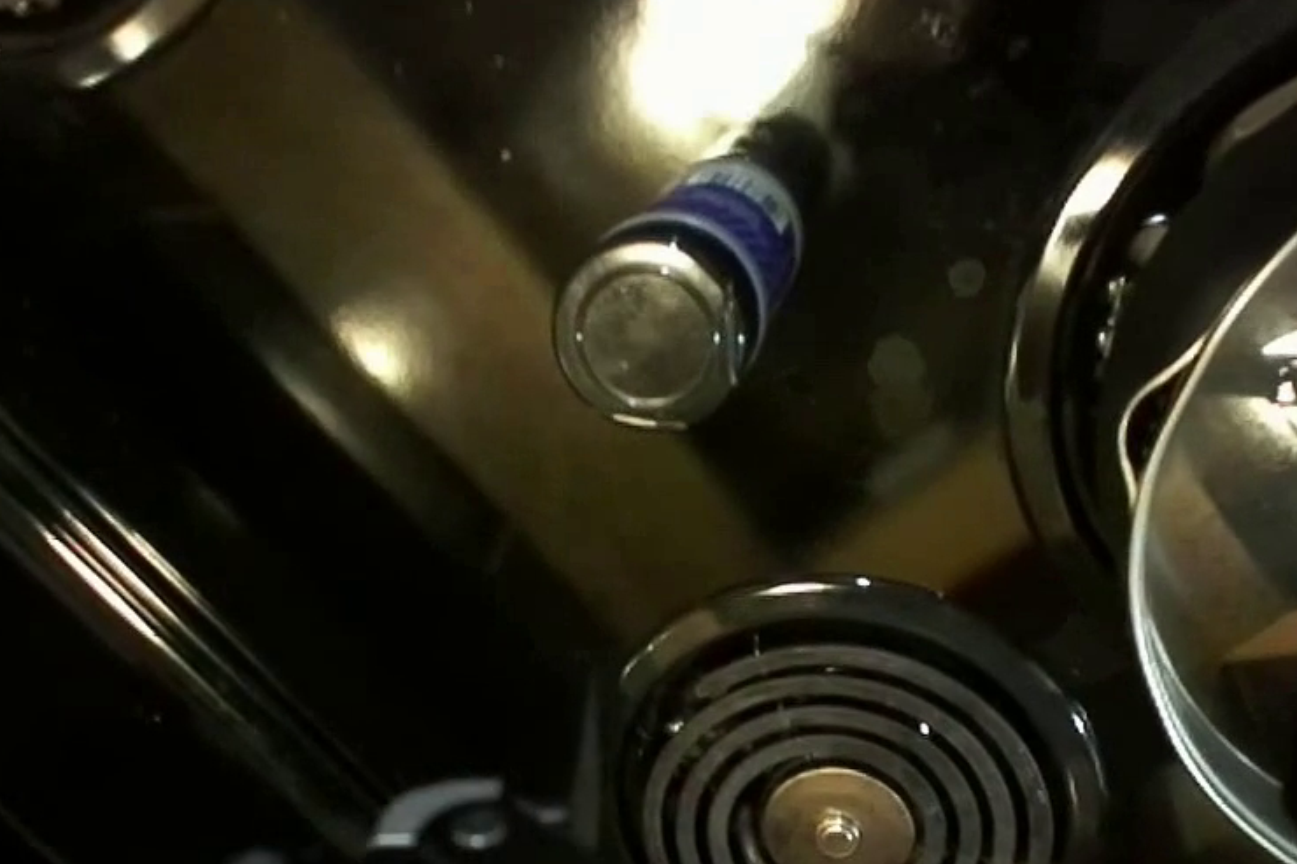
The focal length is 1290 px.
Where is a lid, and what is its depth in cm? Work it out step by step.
Position in the image: (652, 332)
Edge pixels: (575, 273), (723, 397)
Apparent size = √((723 − 575)² + (397 − 273)²) = 193 px
Real size ≈ 4.1 cm
Depth = focal length × real size / apparent size = 1290 × 4.1 / 193 = 27.4 cm
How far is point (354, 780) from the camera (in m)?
0.48
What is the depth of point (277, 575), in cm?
45.5
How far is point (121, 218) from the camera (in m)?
0.41
